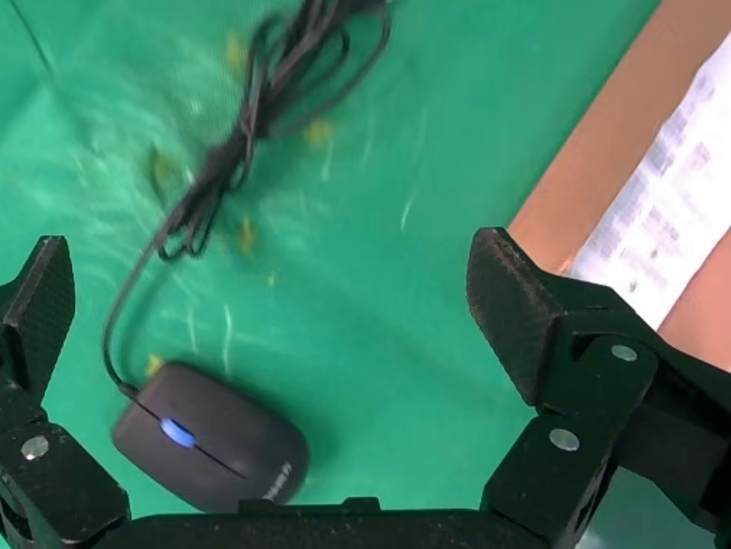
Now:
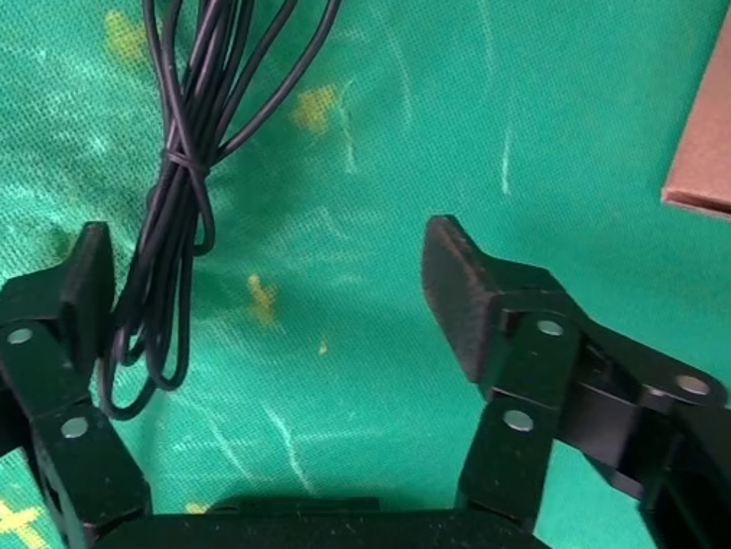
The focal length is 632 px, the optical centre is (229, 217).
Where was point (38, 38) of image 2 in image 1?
[190, 34]
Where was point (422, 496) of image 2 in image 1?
[292, 407]
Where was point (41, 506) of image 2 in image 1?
hidden
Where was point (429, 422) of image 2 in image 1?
[313, 357]
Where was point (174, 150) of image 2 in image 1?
[242, 125]
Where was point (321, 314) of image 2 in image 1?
[277, 259]
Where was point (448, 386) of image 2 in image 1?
[332, 336]
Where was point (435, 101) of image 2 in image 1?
[383, 155]
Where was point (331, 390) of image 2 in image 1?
[265, 311]
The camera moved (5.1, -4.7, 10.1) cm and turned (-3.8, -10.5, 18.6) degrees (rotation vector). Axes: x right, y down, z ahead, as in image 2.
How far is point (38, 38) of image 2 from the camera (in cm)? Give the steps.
Same point in image 1: (190, 34)
Lens distortion: small
Without the rotation = (190, 34) rotated by (3.8, 10.5, -18.6) degrees = (240, -7)
Disparity in x = 240 − 38 = 202 px
Pixels from centre = 240 − 229 = 11 px
Depth = (focal length × move right − pixels from centre × move ahead) / disparity = (632 × 5.1 − 11 × 10.1) / 202 = (3223.2 − 111.1) / 202 = 3112.1 / 202 = 15.4 cm
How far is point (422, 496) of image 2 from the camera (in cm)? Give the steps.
Same point in image 1: (292, 407)
Lens distortion: small
Without the rotation = (292, 407) rotated by (3.8, 10.5, -18.6) degrees = (462, 320)
Disparity in y = 320 − 496 = -176 px
Pixels from centre = 320 − 217 = 103 px
Depth = (focal length × move down − pixels from centre × move ahead) / disparity = (632 × (-4.7) − 103 × 10.1) / (-176) = (-2970.4 − 1040.3) / (-176) = -4010.7 / (-176) = 22.8 cm
